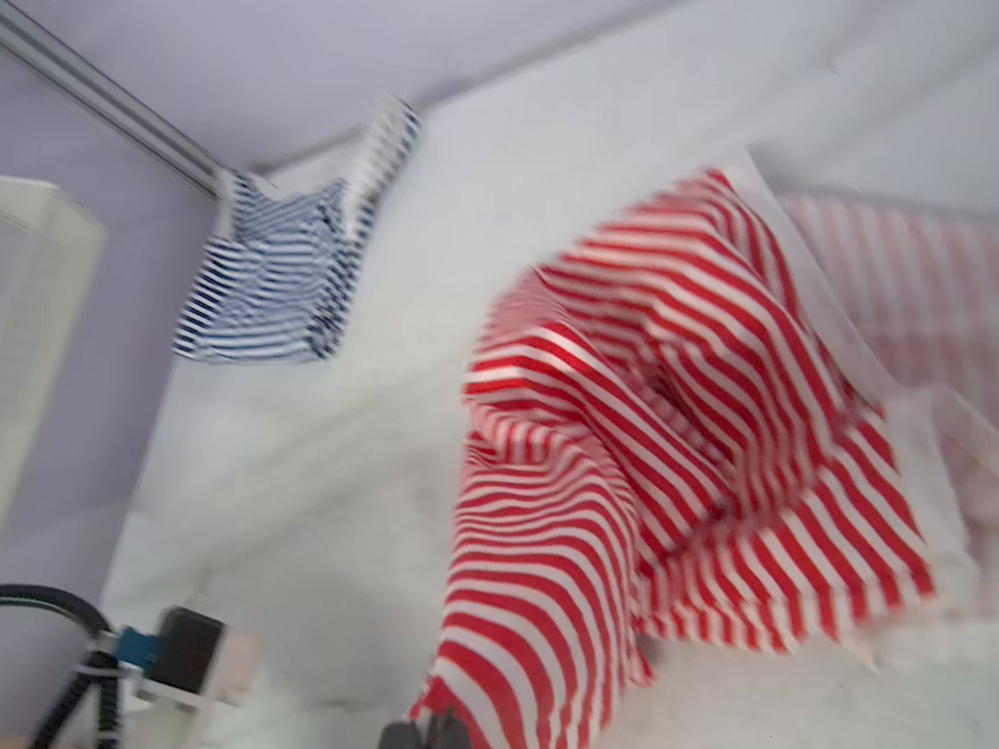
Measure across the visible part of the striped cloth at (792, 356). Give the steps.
Real size: about 22.0 cm
Edge pixels: (736, 162), (880, 661)
Apparent size = sqrt((880 - 736)^2 + (661 - 162)^2) = 519 px
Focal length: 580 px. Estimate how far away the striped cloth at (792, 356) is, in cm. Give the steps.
Distance from the camera = focal length * real size / apparent size = 580 * 22.0 / 519 = 24.6 cm
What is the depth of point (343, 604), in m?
0.395
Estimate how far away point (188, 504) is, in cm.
55.8
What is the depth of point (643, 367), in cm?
28.9
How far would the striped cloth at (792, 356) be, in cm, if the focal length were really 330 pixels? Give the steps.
Distance from the camera = focal length * real size / apparent size = 330 * 22.0 / 519 = 14.0 cm
